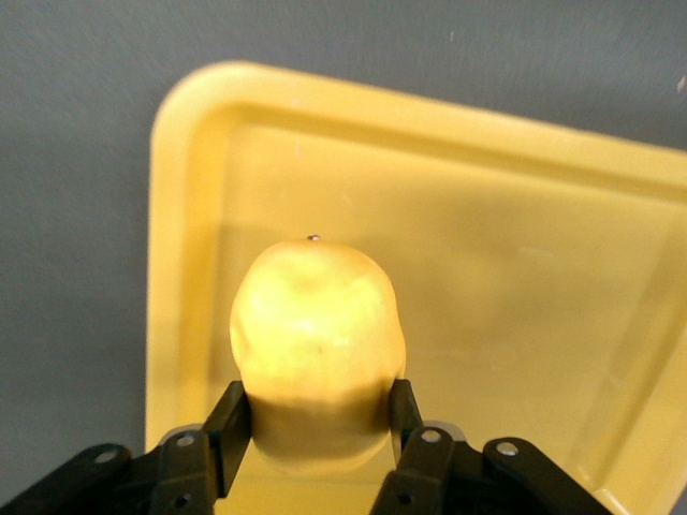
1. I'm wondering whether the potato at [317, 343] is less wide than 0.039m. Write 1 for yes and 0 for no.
0
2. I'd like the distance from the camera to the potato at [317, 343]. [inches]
Approximately 4.9in.
